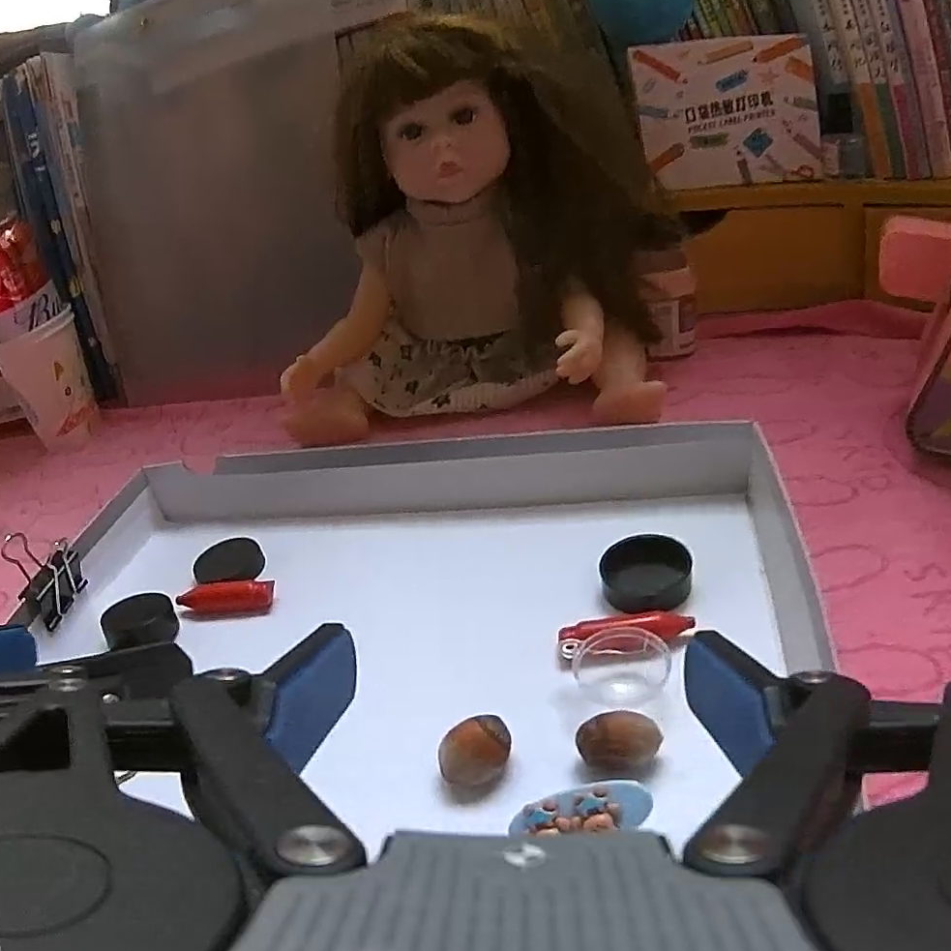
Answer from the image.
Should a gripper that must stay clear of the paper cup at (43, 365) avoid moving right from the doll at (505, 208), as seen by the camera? No
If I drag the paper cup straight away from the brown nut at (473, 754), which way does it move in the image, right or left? Left
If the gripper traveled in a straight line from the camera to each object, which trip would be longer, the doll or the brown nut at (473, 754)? The doll
